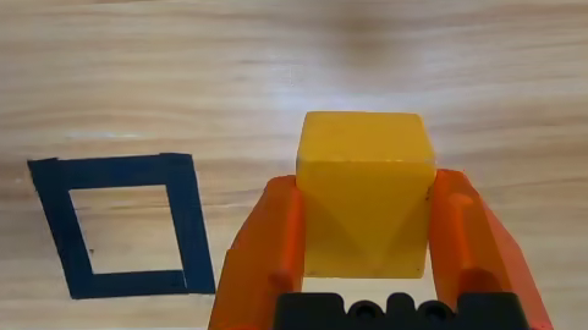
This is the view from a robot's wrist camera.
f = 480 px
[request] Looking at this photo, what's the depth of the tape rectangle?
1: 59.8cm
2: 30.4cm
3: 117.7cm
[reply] 2
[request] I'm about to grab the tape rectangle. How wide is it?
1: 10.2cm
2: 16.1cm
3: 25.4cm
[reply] 1
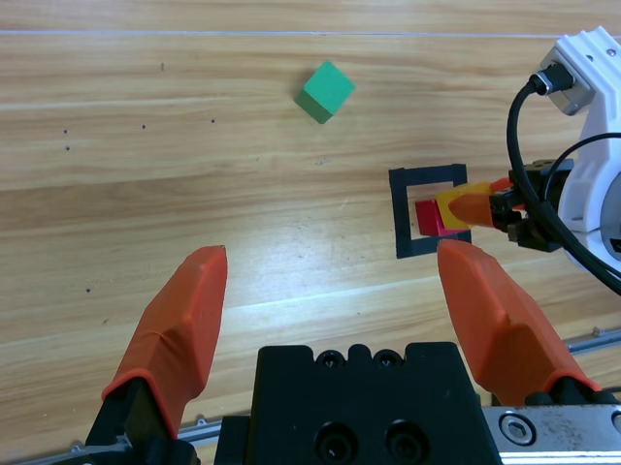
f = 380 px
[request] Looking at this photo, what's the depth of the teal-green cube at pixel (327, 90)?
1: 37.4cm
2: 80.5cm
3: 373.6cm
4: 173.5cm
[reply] 1
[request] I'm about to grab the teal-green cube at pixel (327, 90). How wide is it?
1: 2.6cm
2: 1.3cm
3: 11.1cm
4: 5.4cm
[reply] 4
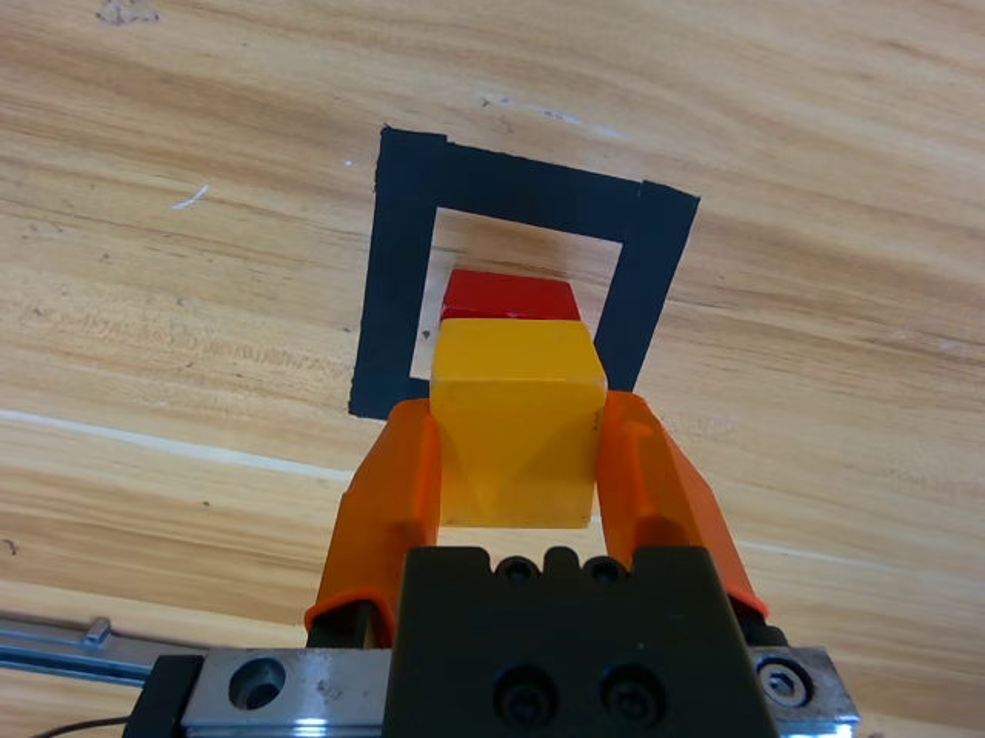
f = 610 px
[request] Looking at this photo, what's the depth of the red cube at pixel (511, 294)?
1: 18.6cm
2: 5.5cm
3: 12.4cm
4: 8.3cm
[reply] 1
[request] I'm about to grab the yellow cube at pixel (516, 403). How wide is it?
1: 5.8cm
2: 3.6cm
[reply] 2
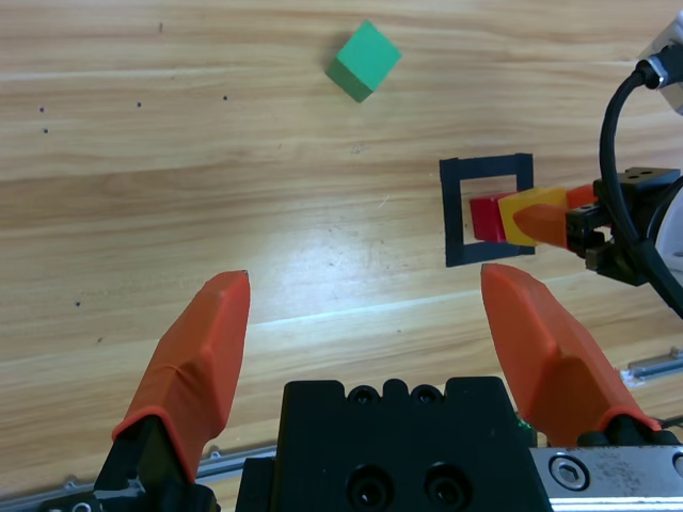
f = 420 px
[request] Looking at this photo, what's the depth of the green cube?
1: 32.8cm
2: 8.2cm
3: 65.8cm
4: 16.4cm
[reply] 1
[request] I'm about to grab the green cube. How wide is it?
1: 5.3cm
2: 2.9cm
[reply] 1
